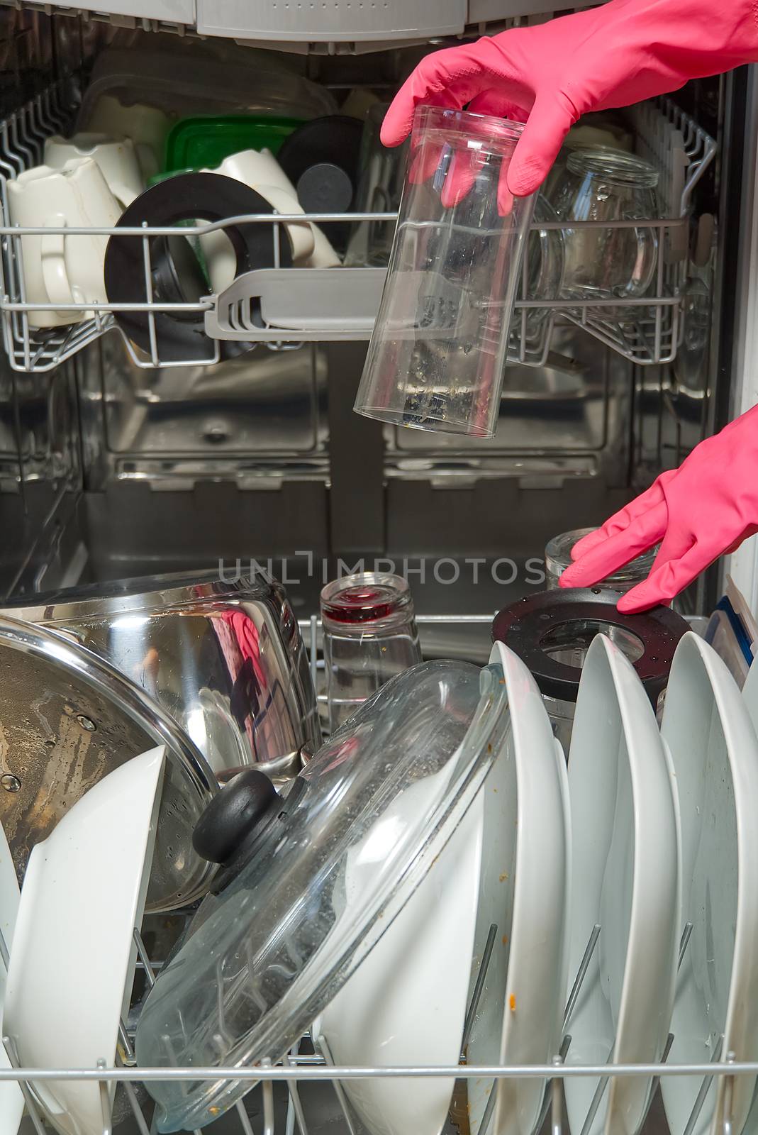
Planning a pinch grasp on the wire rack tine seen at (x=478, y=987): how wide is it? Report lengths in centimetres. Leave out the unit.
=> 0.4
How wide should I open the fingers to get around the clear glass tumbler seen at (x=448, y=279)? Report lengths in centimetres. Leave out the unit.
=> 7.0
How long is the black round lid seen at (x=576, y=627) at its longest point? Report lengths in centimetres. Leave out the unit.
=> 10.1
